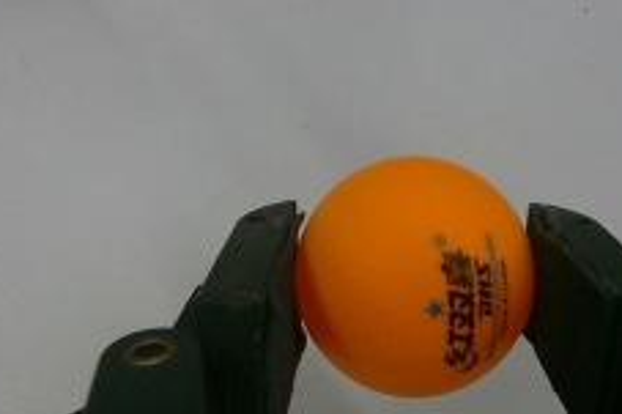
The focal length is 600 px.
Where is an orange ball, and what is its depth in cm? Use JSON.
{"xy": [415, 261], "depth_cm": 7.7}
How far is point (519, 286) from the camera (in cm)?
8.6
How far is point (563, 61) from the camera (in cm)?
21.9
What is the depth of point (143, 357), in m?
0.068
